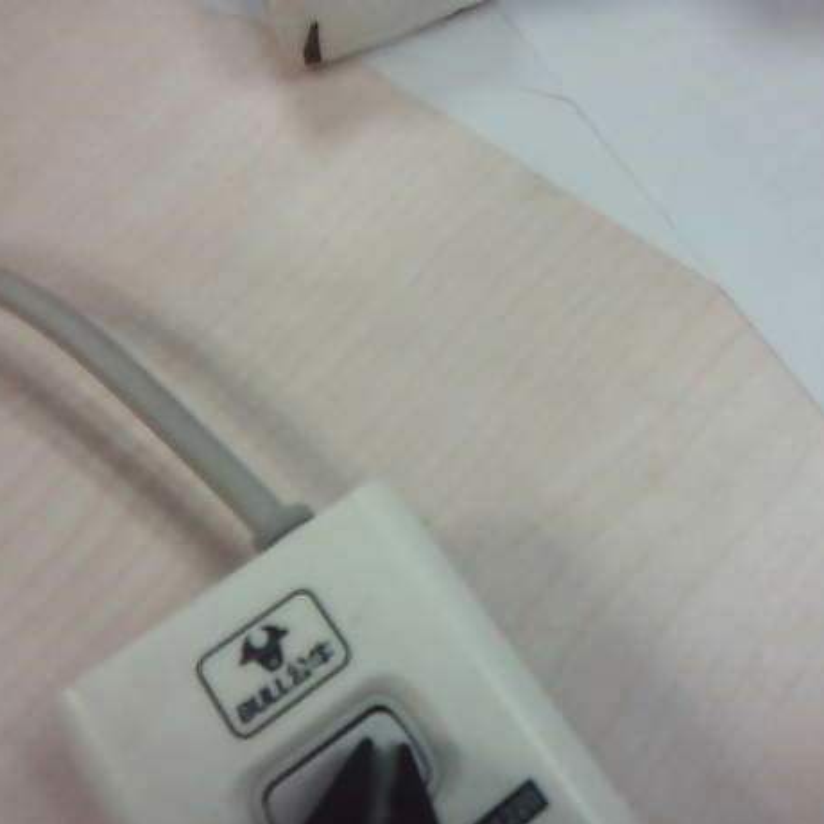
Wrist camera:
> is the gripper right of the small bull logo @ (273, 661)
Yes.
